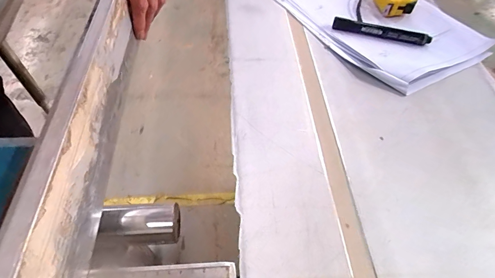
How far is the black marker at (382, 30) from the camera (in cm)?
45.4
